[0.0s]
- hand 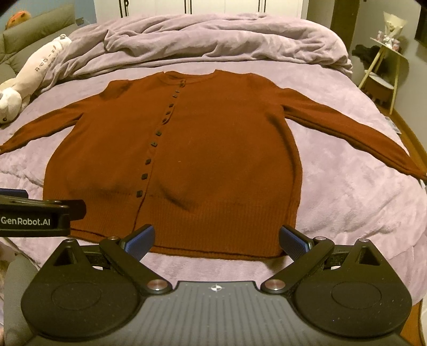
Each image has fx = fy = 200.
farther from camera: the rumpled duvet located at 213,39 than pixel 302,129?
yes

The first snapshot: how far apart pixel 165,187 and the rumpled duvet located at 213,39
It's about 625 millimeters.

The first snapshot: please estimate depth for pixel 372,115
The camera is 431 millimeters from pixel 372,115.

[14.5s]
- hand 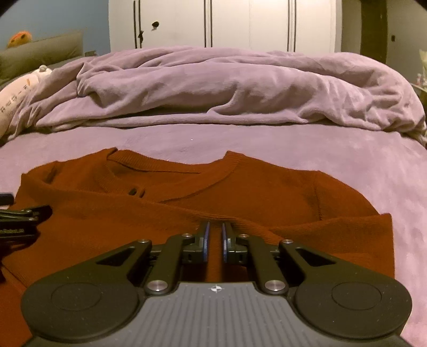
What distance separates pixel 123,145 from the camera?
Depth: 312 millimeters.

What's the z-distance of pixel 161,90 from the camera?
I'd say 371 millimeters.

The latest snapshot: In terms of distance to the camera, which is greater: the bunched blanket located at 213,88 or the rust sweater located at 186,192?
That would be the bunched blanket.

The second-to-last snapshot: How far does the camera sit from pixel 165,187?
Depth: 270 millimeters.

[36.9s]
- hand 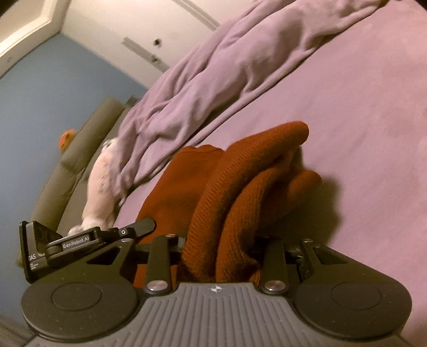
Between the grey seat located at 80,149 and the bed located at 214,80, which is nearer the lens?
Closer: the bed

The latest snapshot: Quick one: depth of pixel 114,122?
1681 millimeters.

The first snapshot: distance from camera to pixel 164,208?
Looks like 260 millimeters.

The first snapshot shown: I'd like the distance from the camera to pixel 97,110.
Approximately 429 millimeters.

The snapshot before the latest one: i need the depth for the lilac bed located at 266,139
The depth is 308 millimeters.

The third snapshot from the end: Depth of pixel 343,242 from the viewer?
I'd say 233 millimeters.

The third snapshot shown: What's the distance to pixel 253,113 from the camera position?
Depth: 382 millimeters.

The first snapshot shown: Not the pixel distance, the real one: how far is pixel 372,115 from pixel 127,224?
Roughly 661 millimeters.

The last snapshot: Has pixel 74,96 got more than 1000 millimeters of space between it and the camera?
yes

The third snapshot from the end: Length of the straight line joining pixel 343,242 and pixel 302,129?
It's about 233 millimeters.

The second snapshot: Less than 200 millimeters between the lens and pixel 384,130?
no

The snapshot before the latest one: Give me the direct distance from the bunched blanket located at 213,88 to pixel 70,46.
Straight line: 1673 millimeters.

